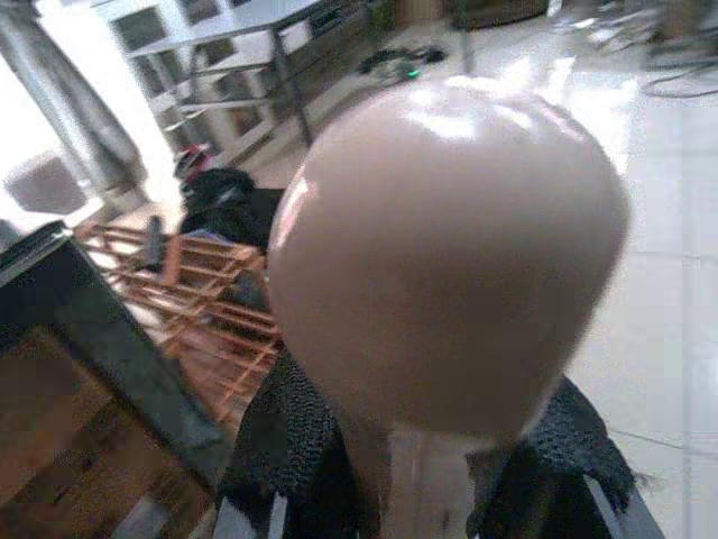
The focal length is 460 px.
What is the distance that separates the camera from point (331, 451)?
0.200 feet

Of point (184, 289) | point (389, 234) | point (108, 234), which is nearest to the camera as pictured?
point (389, 234)

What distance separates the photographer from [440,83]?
0.201 feet

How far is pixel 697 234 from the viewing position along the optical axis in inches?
44.24

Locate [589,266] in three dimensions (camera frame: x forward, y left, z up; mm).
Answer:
(58, -29, 0)

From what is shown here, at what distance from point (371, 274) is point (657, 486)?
0.90 m

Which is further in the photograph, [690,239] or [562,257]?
[690,239]

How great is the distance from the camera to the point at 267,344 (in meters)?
0.88

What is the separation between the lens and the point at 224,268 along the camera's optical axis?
73.2 centimetres

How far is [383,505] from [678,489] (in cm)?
88.2

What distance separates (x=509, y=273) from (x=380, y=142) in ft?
0.07

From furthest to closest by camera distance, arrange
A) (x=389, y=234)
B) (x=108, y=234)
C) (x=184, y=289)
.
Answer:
(x=108, y=234), (x=184, y=289), (x=389, y=234)

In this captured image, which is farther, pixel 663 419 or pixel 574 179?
pixel 663 419

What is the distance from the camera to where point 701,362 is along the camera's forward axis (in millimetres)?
866

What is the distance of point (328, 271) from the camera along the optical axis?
0.06 meters

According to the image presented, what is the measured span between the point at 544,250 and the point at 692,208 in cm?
143.8

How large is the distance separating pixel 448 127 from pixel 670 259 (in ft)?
4.12

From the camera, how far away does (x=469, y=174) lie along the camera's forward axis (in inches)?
2.05

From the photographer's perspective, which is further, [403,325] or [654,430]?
[654,430]

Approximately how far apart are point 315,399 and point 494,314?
2.8 cm

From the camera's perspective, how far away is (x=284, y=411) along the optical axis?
0.215 feet

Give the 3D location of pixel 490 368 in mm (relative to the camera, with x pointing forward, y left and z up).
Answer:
(60, -17, -13)

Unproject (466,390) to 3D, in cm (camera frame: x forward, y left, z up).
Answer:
(6.2, -1.4, -1.6)
